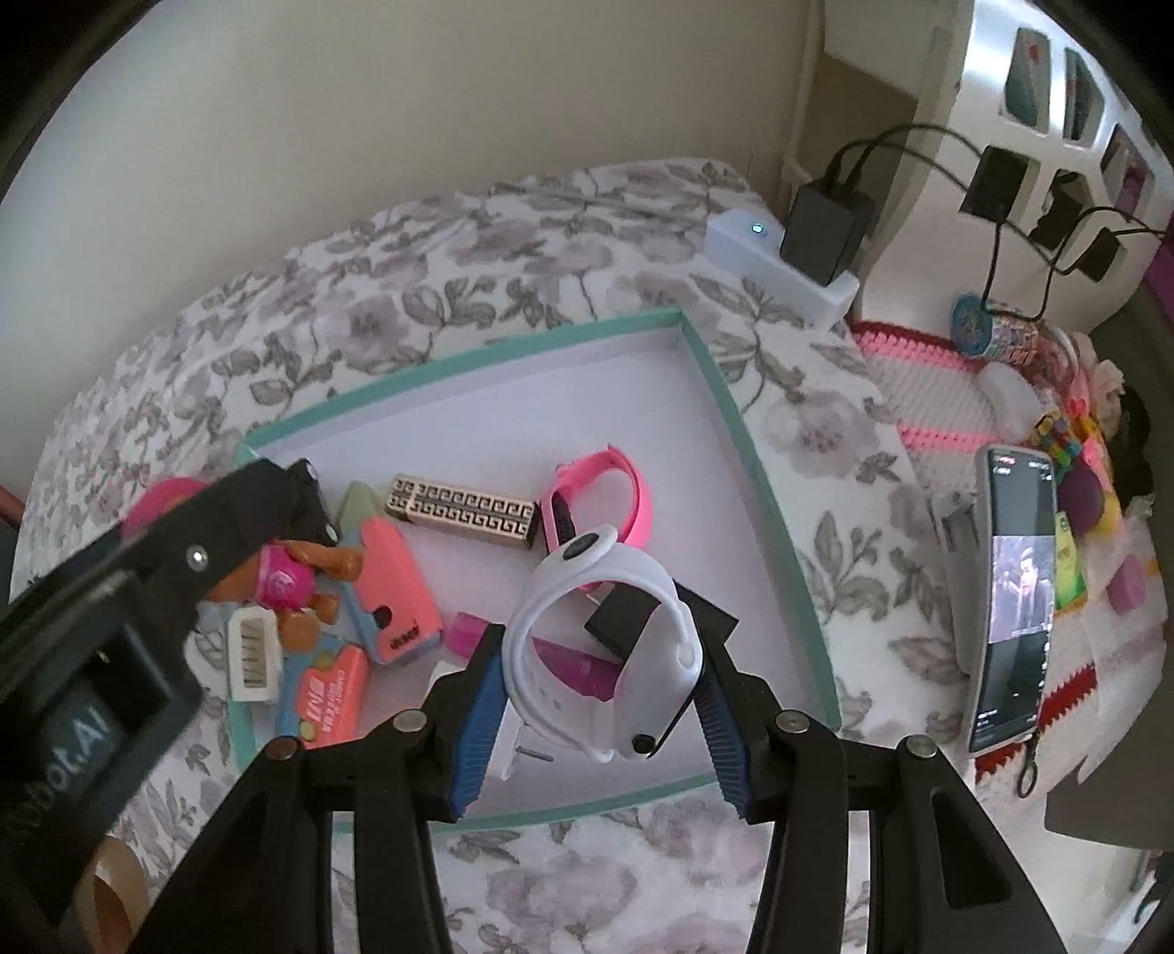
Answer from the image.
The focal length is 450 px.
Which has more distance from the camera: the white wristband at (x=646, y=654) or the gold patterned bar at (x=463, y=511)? the gold patterned bar
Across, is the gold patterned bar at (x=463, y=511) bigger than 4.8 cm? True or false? false
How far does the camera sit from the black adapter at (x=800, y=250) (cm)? 23.5 cm
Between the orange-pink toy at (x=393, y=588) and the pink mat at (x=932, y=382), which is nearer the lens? the orange-pink toy
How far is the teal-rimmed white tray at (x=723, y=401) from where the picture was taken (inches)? 8.7 in
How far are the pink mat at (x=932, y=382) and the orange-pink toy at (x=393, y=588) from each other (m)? 0.386 m
